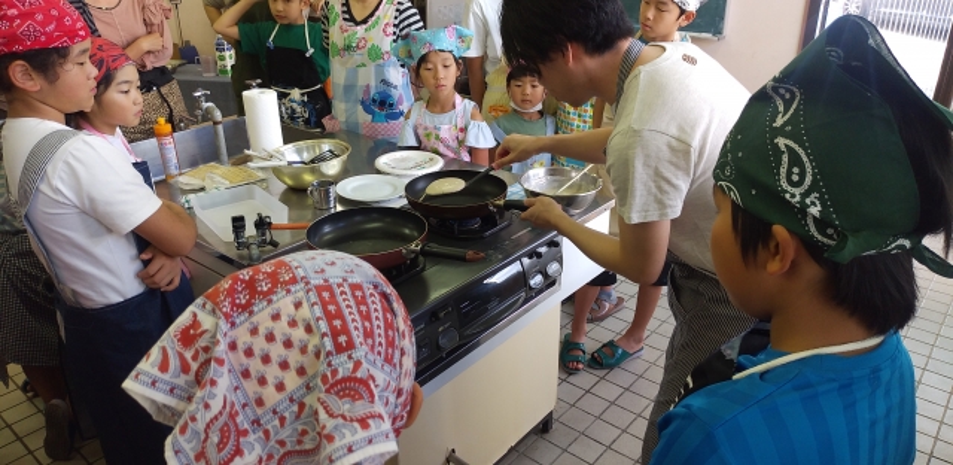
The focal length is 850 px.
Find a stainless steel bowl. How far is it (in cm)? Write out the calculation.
Pixel: (314, 170)
Endpoints: (271, 172), (350, 152)
Apparent size = √((350 - 271)² + (172 - 152)²) = 81 px
True size ≈ 23.4 cm
Depth = focal length · true size / apparent size = 850 · 23.4 / 81 = 245.6 cm
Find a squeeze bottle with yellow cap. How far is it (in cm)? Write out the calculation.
Pixel: (167, 148)
Endpoints: (160, 118), (173, 178)
Apparent size = √((173 - 160)² + (178 - 118)²) = 61 px
True size ≈ 18.1 cm
Depth = focal length · true size / apparent size = 850 · 18.1 / 61 = 252.2 cm
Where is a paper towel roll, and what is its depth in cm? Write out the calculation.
Pixel: (262, 119)
Endpoints: (258, 90), (267, 149)
Apparent size = √((267 - 258)² + (149 - 90)²) = 60 px
True size ≈ 18.9 cm
Depth = focal length · true size / apparent size = 850 · 18.9 / 60 = 267.7 cm
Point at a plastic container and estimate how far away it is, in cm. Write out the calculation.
Pixel: (236, 204)
Endpoints: (194, 210), (285, 206)
Apparent size = √((285 - 194)² + (210 - 206)²) = 91 px
True size ≈ 25.1 cm
Depth = focal length · true size / apparent size = 850 · 25.1 / 91 = 234.5 cm
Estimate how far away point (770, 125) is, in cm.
130.3
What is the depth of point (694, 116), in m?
1.80
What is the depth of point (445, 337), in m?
1.98
